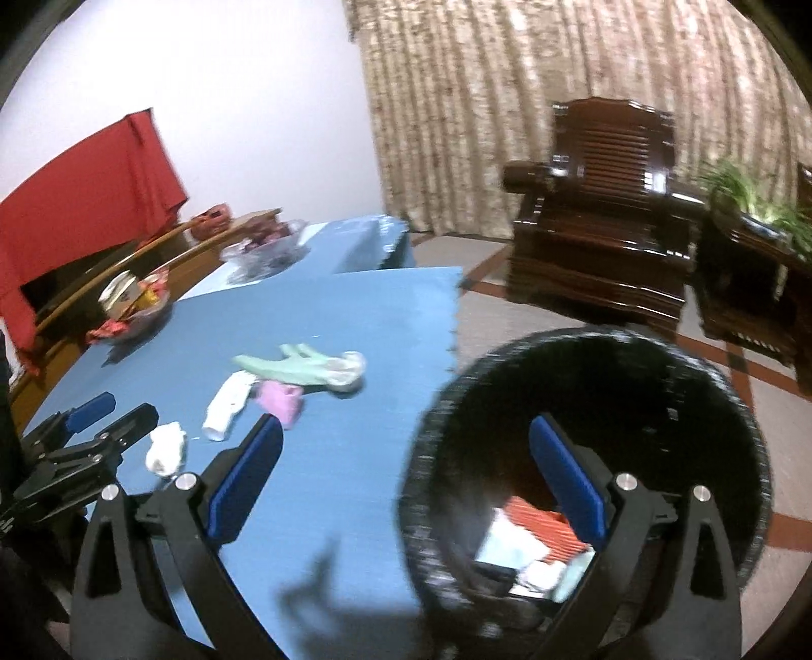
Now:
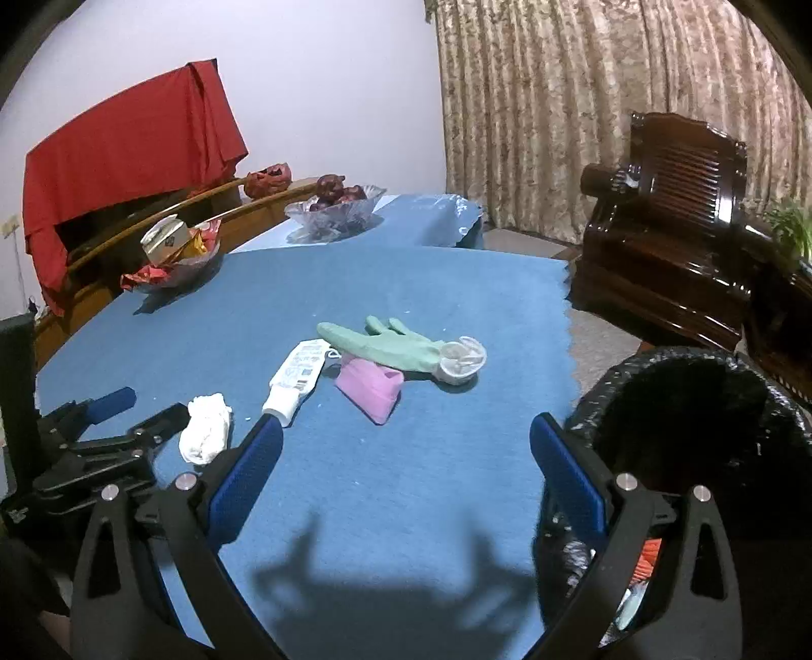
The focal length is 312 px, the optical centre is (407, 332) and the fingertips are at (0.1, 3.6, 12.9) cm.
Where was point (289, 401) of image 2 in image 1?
[223, 420]
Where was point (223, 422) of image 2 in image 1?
[179, 443]
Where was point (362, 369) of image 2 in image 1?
[268, 388]
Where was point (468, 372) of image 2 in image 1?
[348, 380]
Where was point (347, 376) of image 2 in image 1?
[262, 395]
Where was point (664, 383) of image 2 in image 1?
[540, 366]
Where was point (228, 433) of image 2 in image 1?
[183, 452]
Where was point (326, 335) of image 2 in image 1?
[241, 365]
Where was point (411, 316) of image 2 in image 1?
[319, 339]
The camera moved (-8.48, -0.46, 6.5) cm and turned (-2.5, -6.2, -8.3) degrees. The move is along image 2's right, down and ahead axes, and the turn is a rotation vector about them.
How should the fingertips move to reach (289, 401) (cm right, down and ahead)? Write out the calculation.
In image 1: (223, 420)
Lens distortion: too large to triangulate
Depth by eye ≈ 25.9 cm
Right of the camera ≈ -10.5 cm
Down from the camera ≈ 6.1 cm
Offset = (right, down, depth) - fingertips = (-10.5, 6.1, 25.9) - (0.1, 3.6, 12.9) = (-10.6, 2.5, 13.0) cm
Between the fingers? no
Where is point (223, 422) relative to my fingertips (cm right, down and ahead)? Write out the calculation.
In image 1: (179, 443)
Lens distortion: too large to triangulate
Depth by eye ≈ 23.7 cm
Right of the camera ≈ -16.6 cm
Down from the camera ≈ 8.1 cm
Offset = (right, down, depth) - fingertips = (-16.6, 8.1, 23.7) - (0.1, 3.6, 12.9) = (-16.7, 4.5, 10.8) cm
Between the fingers? no
